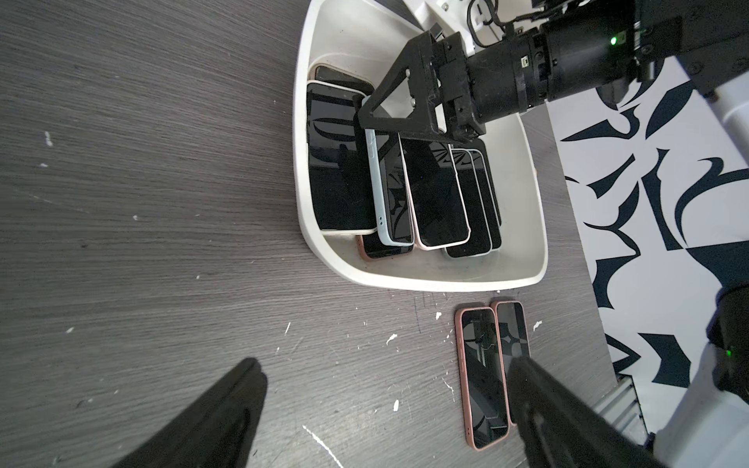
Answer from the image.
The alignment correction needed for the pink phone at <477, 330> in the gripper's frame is 0.13 metres to the right and 0.19 metres down.
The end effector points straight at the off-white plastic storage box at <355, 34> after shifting 0.03 metres to the left and 0.13 metres up.
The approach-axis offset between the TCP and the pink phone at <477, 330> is 0.19 metres.
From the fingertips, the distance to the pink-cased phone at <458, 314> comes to 0.27 metres.
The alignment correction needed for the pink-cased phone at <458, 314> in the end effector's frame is 0.10 metres to the right and 0.16 metres down.
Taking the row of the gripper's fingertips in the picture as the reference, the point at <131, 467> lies below it.
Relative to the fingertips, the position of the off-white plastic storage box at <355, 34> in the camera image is higher.
